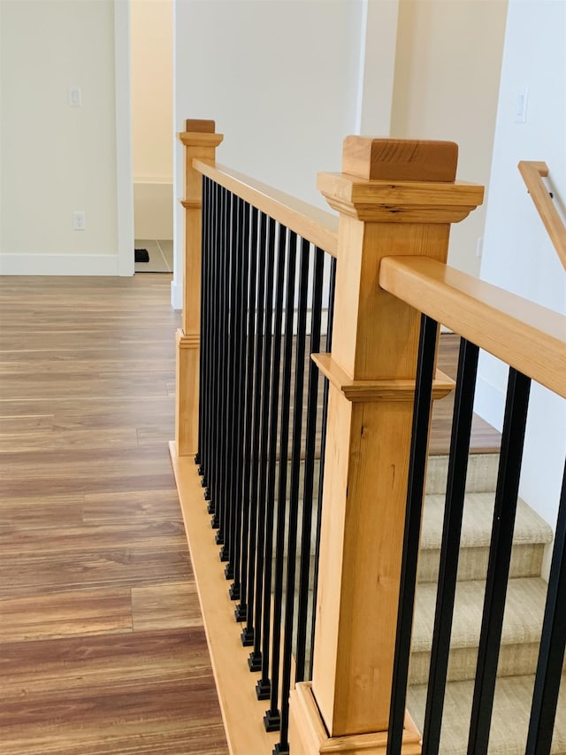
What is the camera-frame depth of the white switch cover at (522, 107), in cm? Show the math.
Edge pixels: (524, 87), (522, 123)
Real size parallel to the image plane ~ 12.8 cm
Size in the image = sqrt((524 - 522)**2 + (123 - 87)**2) = 36 px
Focal length ~ 820 px
Depth = focal length * real size / size in the image = 820 * 12.8 / 36 = 291.6 cm
